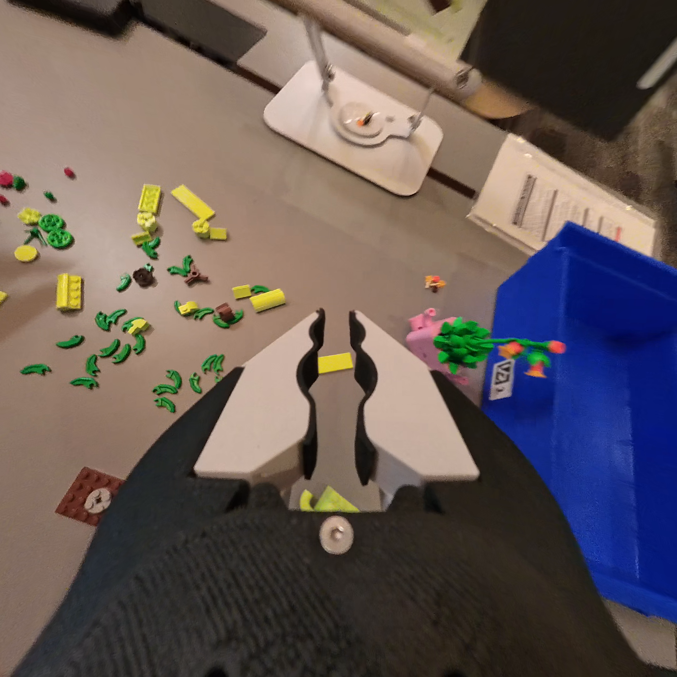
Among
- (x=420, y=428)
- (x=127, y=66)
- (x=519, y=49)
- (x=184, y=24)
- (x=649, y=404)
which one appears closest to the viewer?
(x=420, y=428)

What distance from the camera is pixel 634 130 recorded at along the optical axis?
1891mm

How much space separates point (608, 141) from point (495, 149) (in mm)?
2181

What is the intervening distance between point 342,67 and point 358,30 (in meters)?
0.255

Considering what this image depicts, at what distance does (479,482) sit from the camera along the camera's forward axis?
62 millimetres

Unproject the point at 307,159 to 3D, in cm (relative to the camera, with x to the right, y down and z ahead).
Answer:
(-3.9, -22.8, 36.2)

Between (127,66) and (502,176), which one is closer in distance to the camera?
(127,66)

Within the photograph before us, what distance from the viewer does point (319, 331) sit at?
0.411 feet

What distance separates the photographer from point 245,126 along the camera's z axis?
35.9cm

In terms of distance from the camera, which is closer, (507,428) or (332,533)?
(332,533)

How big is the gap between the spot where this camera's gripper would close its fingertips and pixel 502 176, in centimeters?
43.7

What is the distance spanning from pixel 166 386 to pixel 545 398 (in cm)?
30.6

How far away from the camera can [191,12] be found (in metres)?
0.402

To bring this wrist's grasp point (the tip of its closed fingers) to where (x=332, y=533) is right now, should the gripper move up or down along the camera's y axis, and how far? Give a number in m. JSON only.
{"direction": "down", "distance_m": 0.050}

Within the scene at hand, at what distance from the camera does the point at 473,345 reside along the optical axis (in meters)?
0.237

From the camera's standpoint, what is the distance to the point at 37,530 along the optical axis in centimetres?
20.2

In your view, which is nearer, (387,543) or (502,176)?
(387,543)

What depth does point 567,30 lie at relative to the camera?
0.704 feet

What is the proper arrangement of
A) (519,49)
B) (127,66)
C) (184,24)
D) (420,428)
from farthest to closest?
(184,24) → (127,66) → (519,49) → (420,428)

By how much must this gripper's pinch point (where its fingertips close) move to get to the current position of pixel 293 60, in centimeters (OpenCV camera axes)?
(-6.6, -39.1, 26.2)

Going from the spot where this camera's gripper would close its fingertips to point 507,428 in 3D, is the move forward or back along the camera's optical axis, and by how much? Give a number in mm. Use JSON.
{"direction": "forward", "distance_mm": 95}

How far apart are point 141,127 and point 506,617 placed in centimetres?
47.3

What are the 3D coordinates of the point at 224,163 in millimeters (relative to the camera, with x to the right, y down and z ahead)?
(-135, -206, 334)

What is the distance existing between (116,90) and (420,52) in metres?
0.349

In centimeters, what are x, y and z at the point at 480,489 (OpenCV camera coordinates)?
(3.0, 3.2, 6.1)

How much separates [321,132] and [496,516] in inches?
17.64

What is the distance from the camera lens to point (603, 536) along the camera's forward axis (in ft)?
0.923
